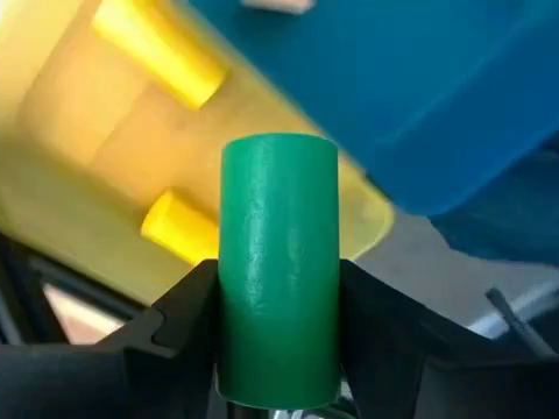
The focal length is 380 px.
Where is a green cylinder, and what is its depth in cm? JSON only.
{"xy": [278, 262], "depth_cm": 8.3}
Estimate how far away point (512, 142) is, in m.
0.178
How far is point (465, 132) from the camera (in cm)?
20.1
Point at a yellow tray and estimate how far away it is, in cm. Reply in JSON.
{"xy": [5, 175], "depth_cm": 19.4}
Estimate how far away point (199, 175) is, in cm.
24.1
